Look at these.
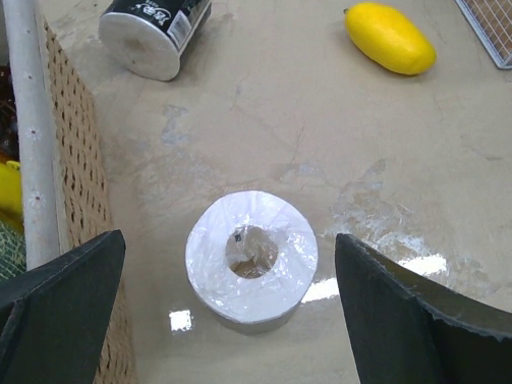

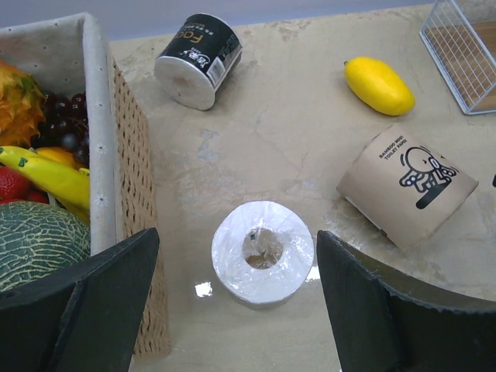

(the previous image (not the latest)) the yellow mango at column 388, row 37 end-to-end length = 11.4 cm
